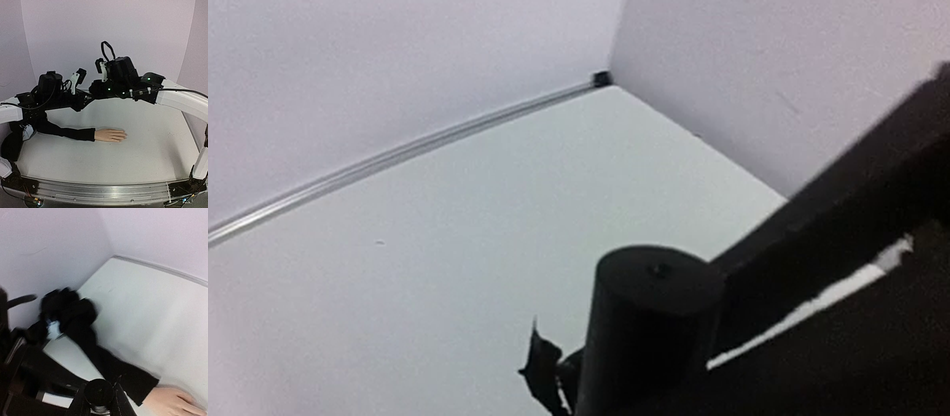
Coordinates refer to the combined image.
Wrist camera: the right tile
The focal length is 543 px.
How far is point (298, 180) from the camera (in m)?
0.544
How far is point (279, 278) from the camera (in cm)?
44.6
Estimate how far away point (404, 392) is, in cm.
40.3
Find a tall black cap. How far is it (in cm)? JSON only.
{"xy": [640, 337], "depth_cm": 5.8}
